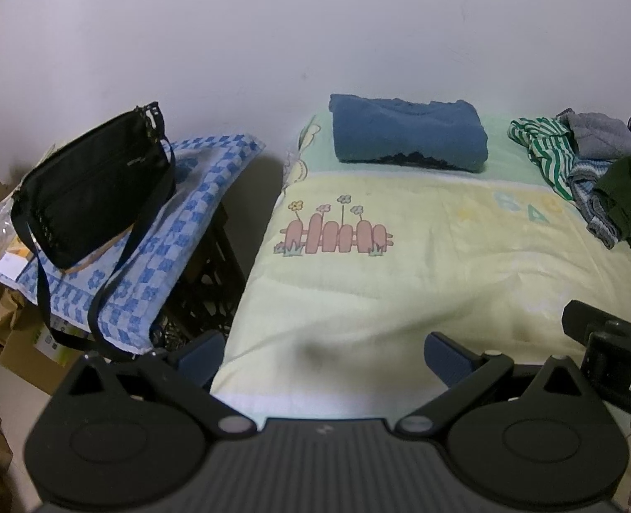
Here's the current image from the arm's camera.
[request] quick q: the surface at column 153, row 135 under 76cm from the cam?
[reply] yes
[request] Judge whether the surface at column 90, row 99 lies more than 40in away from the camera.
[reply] no
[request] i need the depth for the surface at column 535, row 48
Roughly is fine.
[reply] I'd say 38cm.
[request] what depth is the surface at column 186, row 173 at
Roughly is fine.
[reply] That's 49cm.
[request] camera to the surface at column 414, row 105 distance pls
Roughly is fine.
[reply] 46cm or so.
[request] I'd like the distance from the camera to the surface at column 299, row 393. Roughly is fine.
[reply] Maybe 24cm.
